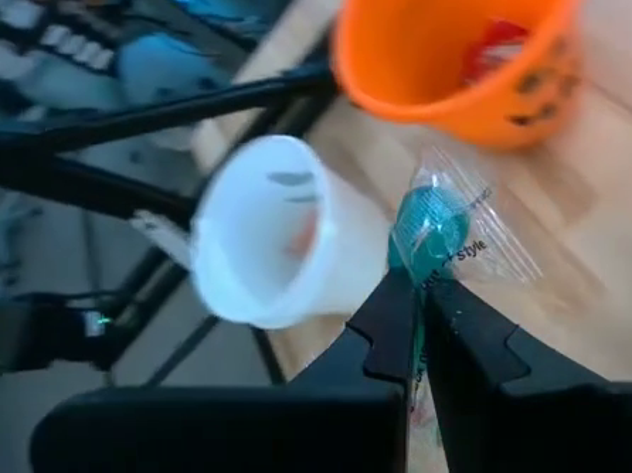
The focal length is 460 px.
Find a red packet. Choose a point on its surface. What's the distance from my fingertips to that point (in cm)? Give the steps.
Where the fingertips would meet: at (427, 293), depth ≈ 10.9 cm
Red packet: at (500, 46), depth ≈ 35.6 cm
Forward = object depth − fingertip depth = 35.6 − 10.9 = 24.7 cm
Right of the fingertips ≈ 8.1 cm
Down from the fingertips ≈ -14.9 cm
Distance = √(forward² + right² + down²) = √(24.7² + 8.1² + (-14.9)²) = 30.0 cm
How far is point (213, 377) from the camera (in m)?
1.729
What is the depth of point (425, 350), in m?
0.095
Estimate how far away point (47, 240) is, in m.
2.935
